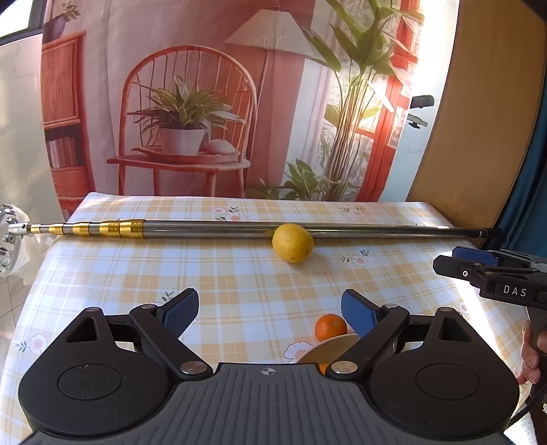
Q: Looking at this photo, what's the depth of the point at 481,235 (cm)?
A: Approximately 53.2 centimetres.
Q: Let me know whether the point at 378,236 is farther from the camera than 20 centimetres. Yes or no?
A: yes
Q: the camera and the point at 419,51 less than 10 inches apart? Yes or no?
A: no
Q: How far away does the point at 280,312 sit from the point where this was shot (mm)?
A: 306 millimetres or so.
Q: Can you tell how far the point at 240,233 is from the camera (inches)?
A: About 15.6 inches.
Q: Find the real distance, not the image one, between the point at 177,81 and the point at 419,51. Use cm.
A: Roughly 76.4 centimetres.
